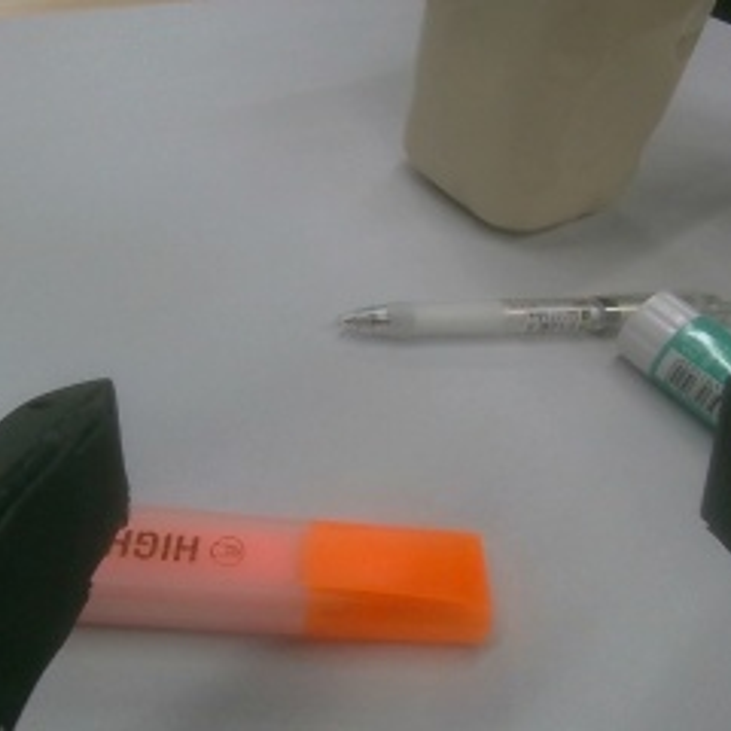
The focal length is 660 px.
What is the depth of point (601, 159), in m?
0.251
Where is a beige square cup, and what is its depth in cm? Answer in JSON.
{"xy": [546, 83], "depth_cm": 21.8}
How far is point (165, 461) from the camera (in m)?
0.172
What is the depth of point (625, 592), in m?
0.162
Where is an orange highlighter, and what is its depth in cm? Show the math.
Pixel: (321, 580)
Edge pixels: (284, 636), (291, 520)
Span in the image = √((291 - 284)² + (636 - 520)²) = 116 px
Actual span ≈ 2.4 cm
Depth = focal length × actual span / span in the image = 660 × 2.4 / 116 = 13.7 cm
